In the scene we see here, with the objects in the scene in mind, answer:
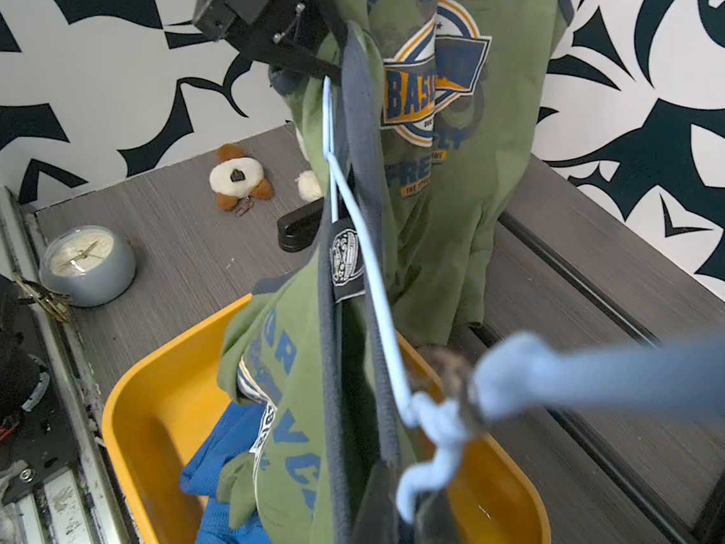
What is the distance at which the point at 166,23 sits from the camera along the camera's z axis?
0.630 m

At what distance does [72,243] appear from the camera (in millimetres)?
543

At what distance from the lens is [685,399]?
6.0cm

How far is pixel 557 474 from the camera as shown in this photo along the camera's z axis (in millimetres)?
432

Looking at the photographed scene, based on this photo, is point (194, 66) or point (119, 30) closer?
point (119, 30)

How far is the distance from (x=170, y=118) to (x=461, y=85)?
0.490m

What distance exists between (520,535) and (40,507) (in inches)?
16.52

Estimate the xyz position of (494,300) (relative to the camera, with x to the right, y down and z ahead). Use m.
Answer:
(0.177, 0.034, 0.553)

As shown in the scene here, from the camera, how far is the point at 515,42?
435mm

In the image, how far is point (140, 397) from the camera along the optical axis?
1.451ft

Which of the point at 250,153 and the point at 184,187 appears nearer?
the point at 184,187

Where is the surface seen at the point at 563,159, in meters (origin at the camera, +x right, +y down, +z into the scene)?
(0.355, -0.185, 0.702)

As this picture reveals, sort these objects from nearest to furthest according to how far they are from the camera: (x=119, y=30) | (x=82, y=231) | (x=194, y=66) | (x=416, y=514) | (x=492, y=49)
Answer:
(x=416, y=514) → (x=492, y=49) → (x=82, y=231) → (x=119, y=30) → (x=194, y=66)

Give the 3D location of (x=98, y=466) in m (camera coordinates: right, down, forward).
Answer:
(-0.240, 0.166, 0.452)

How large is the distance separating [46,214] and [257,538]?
1.690 feet

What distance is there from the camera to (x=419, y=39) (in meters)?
0.363

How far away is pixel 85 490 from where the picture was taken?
0.445 m

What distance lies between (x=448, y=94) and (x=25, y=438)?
52.2cm

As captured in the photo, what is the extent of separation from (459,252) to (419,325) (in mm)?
96

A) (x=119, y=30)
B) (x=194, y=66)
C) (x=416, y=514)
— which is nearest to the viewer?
(x=416, y=514)

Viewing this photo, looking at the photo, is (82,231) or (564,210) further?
(564,210)

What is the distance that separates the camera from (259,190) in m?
0.648

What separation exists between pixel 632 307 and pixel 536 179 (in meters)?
0.256
